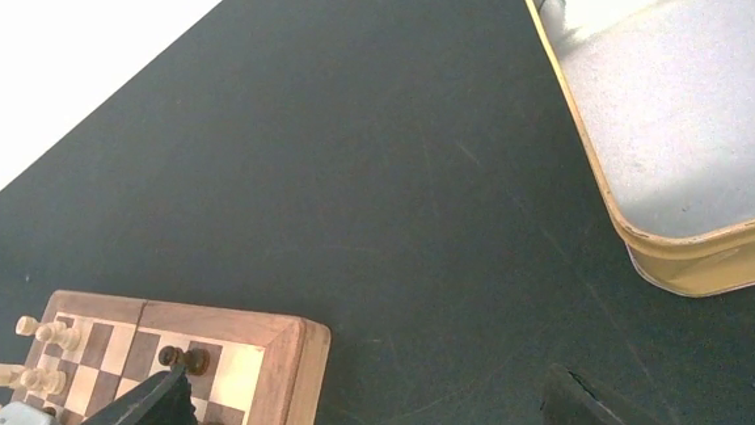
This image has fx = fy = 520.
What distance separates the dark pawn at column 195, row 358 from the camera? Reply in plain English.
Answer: That's 29.3 centimeters.
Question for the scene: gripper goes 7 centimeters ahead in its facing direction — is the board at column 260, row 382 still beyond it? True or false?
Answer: True.
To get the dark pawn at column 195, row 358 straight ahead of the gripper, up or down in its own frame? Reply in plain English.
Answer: Move the gripper down.
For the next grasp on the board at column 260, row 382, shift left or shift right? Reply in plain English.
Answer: The board at column 260, row 382? left.
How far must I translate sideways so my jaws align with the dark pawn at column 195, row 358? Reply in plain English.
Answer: Just about 9.5 centimeters to the left.
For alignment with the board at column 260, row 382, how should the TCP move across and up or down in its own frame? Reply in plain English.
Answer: Move 5.4 centimeters to the left and 12.2 centimeters down.
